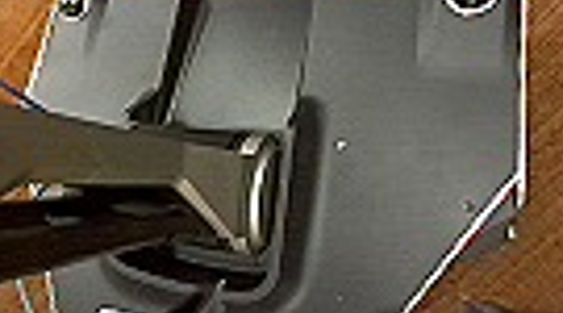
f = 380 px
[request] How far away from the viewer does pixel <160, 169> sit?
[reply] 24.9 centimetres or so.
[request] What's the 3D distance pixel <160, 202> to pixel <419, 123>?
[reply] I get 26.9 centimetres.
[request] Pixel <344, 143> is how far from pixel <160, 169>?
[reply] Straight line: 21.1 centimetres.
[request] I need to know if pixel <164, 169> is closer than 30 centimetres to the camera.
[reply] yes
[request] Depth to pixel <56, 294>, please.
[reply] Approximately 48.5 centimetres.
